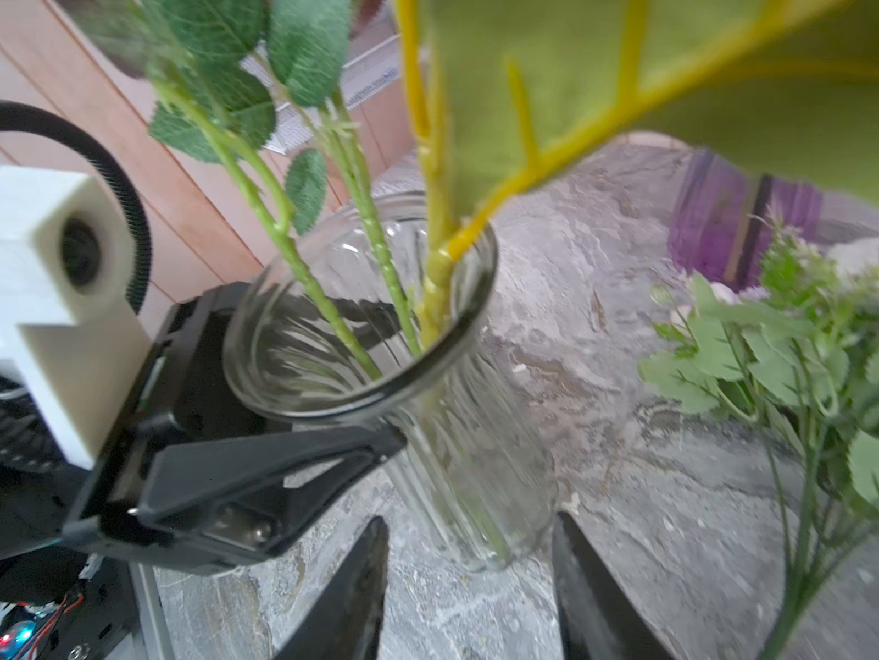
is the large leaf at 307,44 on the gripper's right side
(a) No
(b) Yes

(a)

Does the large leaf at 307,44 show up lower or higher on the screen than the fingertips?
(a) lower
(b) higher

(b)

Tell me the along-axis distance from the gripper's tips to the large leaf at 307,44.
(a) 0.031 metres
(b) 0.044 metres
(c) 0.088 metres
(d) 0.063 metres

(c)

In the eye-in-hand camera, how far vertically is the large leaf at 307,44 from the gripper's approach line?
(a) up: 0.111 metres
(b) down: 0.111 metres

(a)

